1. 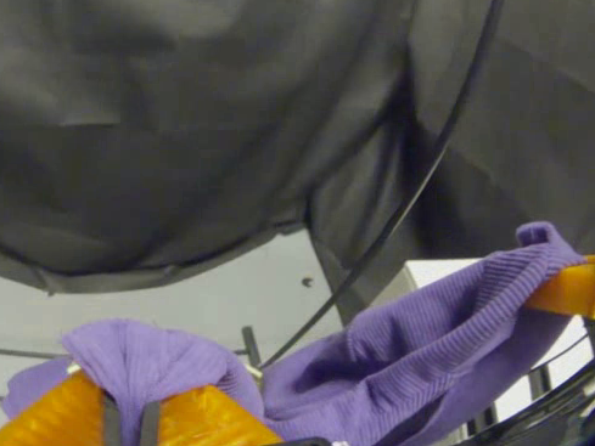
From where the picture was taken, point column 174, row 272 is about 1172 mm away.
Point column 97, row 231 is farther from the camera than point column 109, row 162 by 142 mm.
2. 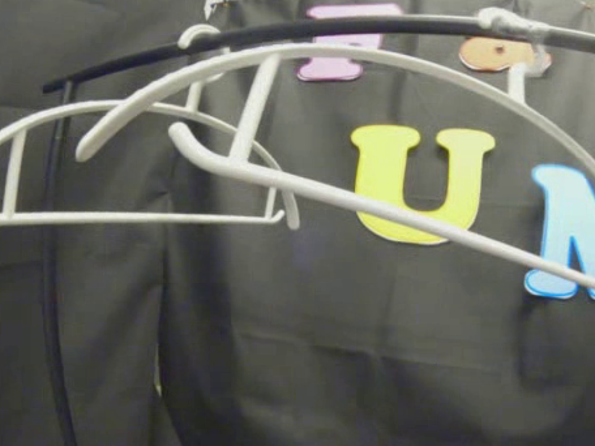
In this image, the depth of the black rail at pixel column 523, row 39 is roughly 234 mm.
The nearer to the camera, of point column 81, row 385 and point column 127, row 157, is point column 81, row 385.
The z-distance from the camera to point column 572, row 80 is 823 mm.
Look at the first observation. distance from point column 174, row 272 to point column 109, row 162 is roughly 494 mm
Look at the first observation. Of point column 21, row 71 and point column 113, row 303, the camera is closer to point column 21, row 71.
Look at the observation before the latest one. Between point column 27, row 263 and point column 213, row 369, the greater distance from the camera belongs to point column 27, row 263.
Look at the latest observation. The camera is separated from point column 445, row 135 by 921 mm.
